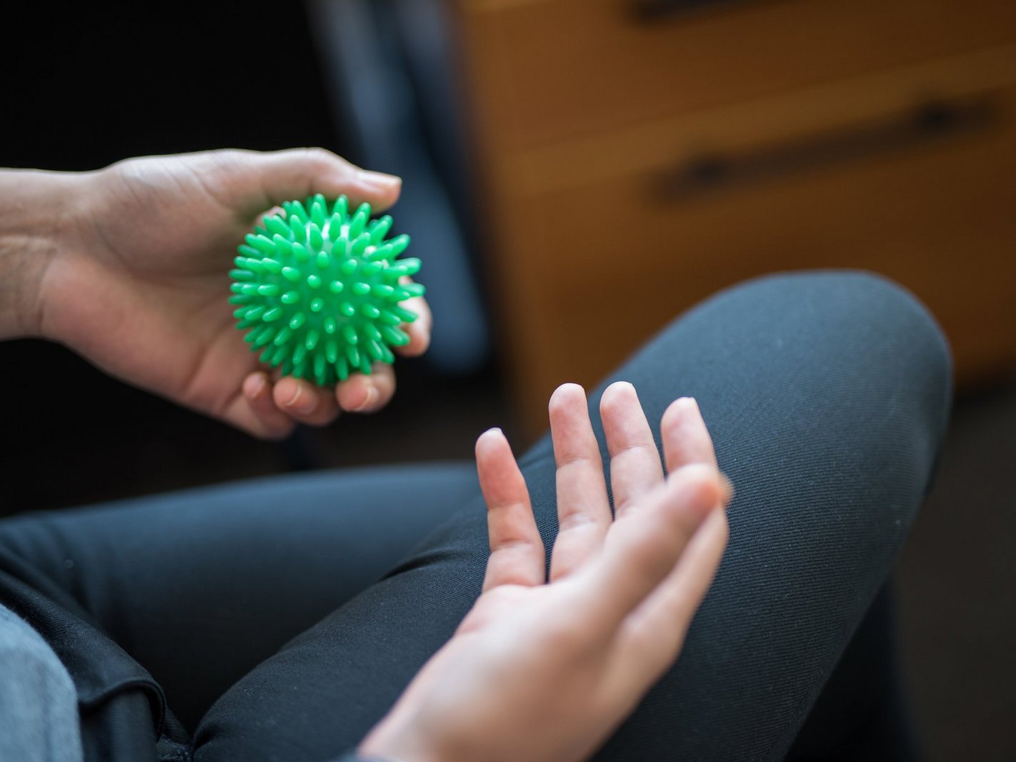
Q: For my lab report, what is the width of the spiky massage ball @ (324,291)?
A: 6.9 cm
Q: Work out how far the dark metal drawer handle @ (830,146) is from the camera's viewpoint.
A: 71.6 cm
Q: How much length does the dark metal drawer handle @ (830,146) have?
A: 19.8 cm
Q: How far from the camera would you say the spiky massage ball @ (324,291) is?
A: 44.8 cm
